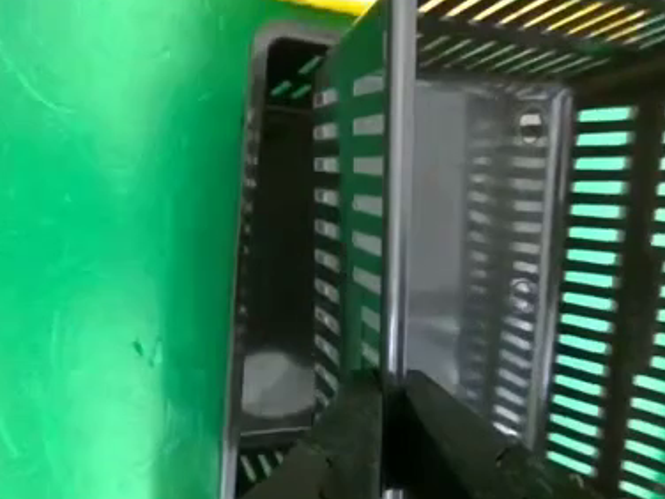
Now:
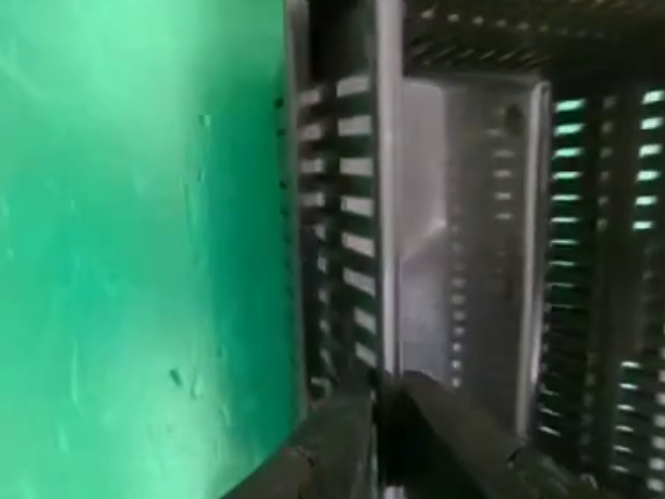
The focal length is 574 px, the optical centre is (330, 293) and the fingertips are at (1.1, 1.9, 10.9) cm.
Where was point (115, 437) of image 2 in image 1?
[82, 394]
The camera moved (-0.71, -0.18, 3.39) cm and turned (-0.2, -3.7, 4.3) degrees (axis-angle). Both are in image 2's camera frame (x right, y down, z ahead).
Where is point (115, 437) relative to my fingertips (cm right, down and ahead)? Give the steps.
Match in image 1: (82, 394)
Lens distortion: small
Corrected for the turn = (82, 394) rotated by (0.2, 3.7, -4.3) degrees = (133, 406)
Parallax in y = 406 − 437 = -31 px
Pixels from centre = 406 − 293 = 113 px
Depth = (focal length × move down − pixels from centre × move ahead) / parallax = (574 × (-0.18) − 113 × 3.39) / (-31) = (-103.32 − 383.07) / (-31) = -486.39 / (-31) = 15.7 cm
Right of the camera = (x − centre x) × depth / focal length = (115 − 330) × 15.7 / 574 = -5.9 cm
Down from the camera = (y − centre y) × depth / focal length = (437 − 293) × 15.7 / 574 = 3.9 cm
Offset = (right, down, depth) − fingertips = (-5.9, 3.9, 15.7) − (1.1, 1.9, 10.9) = (-7.0, 2.0, 4.8) cm
Between the fingers? no
